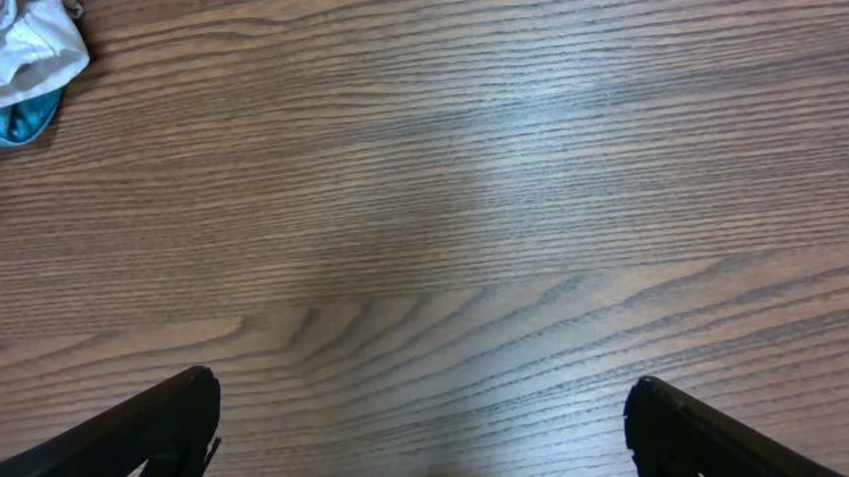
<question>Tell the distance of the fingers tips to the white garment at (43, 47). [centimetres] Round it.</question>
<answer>24</answer>
